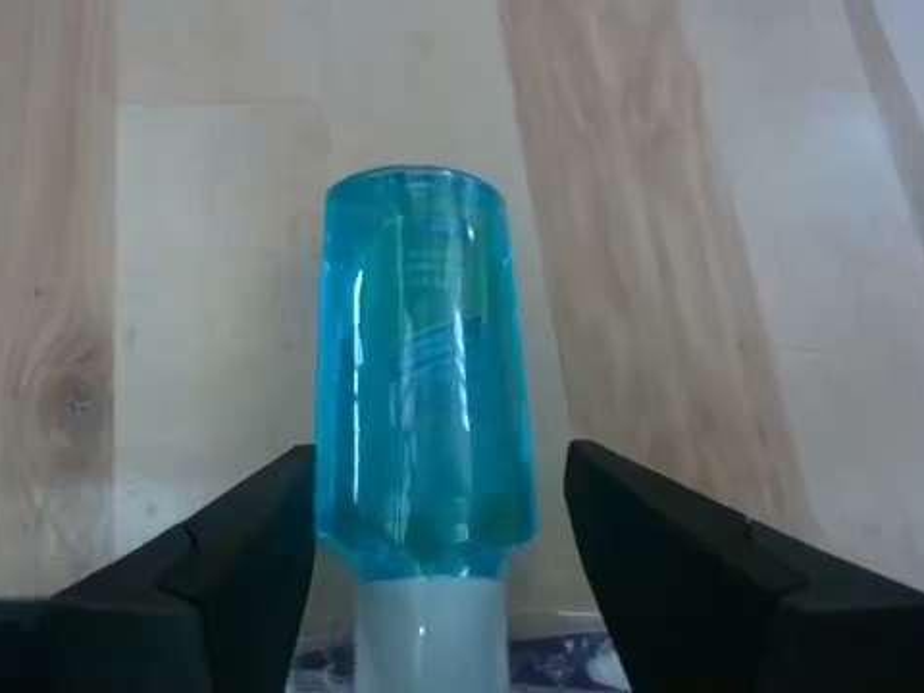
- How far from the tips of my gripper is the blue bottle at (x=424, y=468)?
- Roughly 1.9 centimetres.
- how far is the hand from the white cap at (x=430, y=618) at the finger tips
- Roughly 2.9 centimetres.
